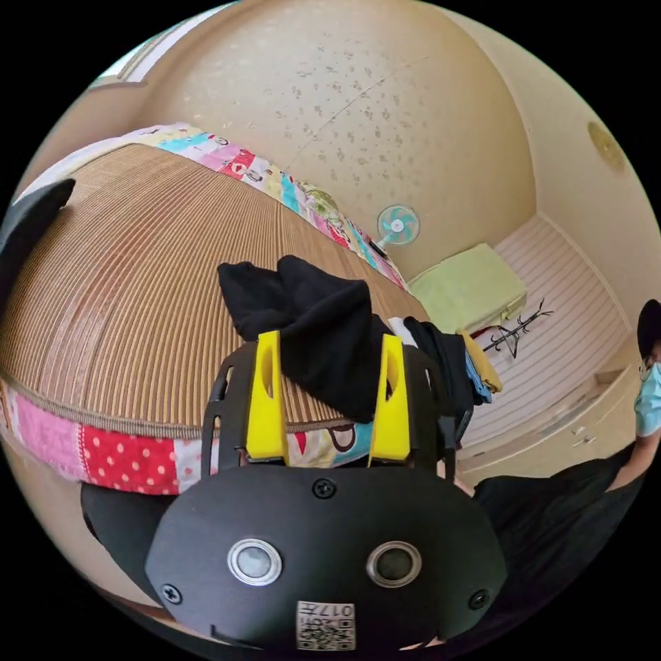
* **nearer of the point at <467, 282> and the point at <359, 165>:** point at <359, 165>
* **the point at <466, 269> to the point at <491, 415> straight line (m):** 1.90
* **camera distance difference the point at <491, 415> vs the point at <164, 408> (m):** 1.79
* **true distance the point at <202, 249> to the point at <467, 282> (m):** 2.47
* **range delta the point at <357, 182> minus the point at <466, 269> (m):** -0.69
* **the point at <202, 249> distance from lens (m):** 0.29
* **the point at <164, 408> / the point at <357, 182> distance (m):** 1.74
